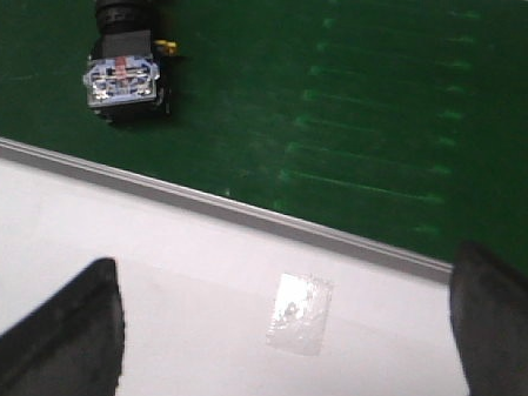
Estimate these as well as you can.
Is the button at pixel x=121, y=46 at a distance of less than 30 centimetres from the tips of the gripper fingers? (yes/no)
yes

